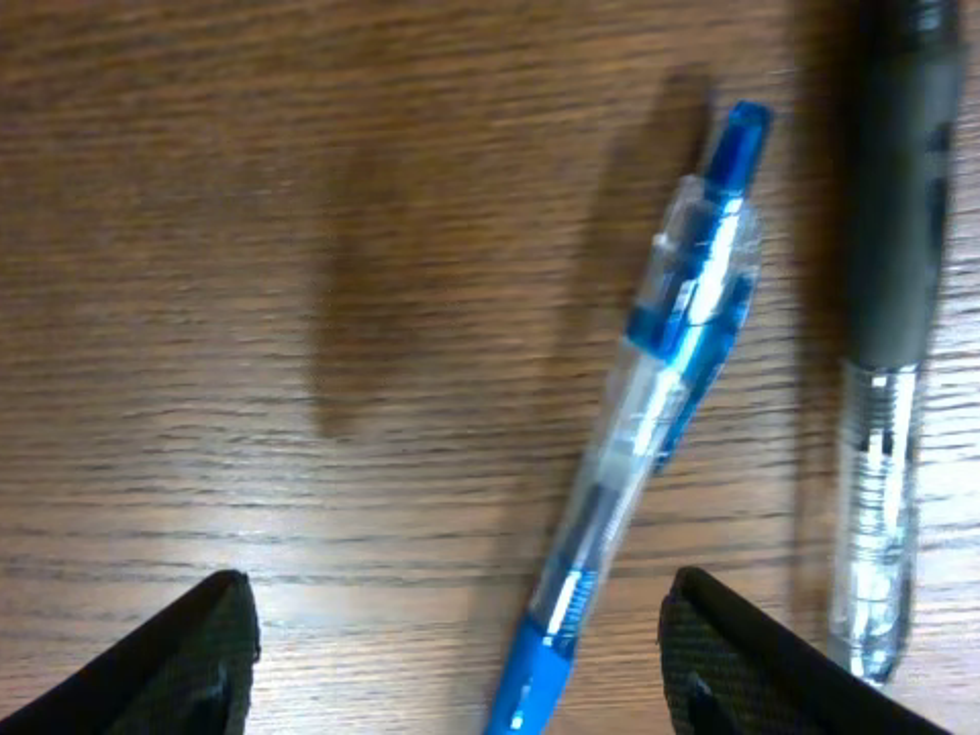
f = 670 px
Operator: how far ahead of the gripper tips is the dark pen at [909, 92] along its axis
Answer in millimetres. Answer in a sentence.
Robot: Ignoring sideways offset, the dark pen at [909, 92] is ahead of the fingertips along the gripper's axis by 12 millimeters.
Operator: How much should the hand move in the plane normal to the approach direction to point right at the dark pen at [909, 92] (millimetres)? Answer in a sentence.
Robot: Move the gripper 52 millimeters to the right and 67 millimeters up.
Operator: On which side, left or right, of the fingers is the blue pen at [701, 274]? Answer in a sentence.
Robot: Relative to the end effector, the blue pen at [701, 274] falls on the right.
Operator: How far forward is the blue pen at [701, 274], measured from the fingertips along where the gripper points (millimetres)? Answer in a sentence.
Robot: Measured along the approach axis, the fingertips are short of the blue pen at [701, 274] by 15 millimeters.
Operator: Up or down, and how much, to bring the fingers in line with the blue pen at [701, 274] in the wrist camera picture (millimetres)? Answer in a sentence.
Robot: Looking through the wrist camera, the vertical separation between the gripper's forward line and the blue pen at [701, 274] is 44 millimeters up.
